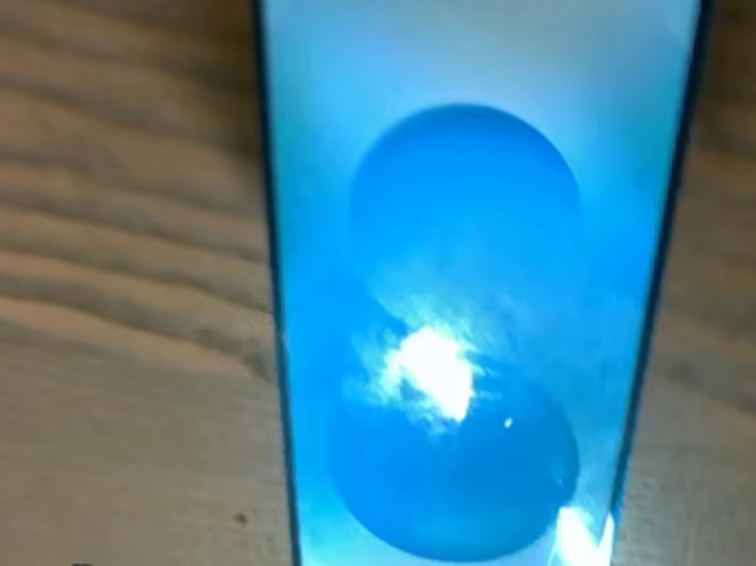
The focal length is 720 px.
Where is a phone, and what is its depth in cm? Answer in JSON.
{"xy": [478, 96], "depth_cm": 12.2}
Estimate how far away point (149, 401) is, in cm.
16.5
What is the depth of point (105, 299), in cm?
15.3
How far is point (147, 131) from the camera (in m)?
0.137
